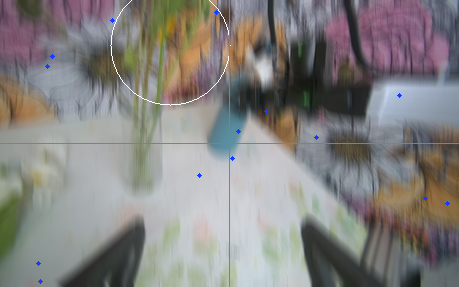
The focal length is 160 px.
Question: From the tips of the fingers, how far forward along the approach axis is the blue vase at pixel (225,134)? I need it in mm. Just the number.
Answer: 367

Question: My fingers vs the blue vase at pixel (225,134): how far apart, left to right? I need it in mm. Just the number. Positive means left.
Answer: -10

